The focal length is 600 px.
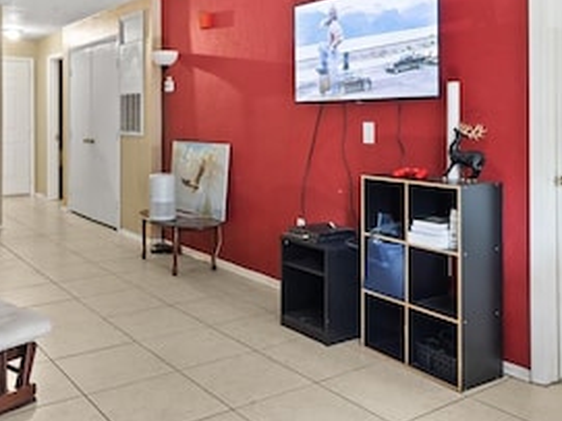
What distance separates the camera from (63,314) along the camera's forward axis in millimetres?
3912

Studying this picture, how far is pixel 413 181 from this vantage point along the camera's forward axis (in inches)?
123

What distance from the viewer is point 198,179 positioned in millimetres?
5272

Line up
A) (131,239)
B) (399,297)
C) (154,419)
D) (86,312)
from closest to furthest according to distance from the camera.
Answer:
1. (154,419)
2. (399,297)
3. (86,312)
4. (131,239)

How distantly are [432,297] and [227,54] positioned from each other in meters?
2.64

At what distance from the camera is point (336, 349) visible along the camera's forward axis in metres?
3.53

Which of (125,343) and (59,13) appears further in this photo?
(59,13)

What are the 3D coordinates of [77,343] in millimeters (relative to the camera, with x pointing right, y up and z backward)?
(-1160, -736, -3441)

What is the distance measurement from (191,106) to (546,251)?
337cm

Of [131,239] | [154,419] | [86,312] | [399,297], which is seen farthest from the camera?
[131,239]

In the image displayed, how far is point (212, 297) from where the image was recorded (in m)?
4.36

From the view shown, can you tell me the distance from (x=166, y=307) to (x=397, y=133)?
1.88 m

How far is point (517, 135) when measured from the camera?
3052 millimetres

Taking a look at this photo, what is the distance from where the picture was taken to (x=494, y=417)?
2.82 m

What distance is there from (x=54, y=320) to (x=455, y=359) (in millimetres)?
2349

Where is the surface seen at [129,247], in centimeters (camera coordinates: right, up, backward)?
(-149, -35, -585)

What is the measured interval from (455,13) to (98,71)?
16.1ft

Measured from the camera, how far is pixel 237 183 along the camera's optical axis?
4.97 m

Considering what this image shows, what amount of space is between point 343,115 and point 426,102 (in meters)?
0.66

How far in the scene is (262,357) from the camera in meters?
3.36

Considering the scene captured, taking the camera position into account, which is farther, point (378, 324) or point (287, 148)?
point (287, 148)

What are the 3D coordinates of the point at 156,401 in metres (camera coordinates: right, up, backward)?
(-0.57, -0.84, -2.81)

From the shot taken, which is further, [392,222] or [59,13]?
[59,13]
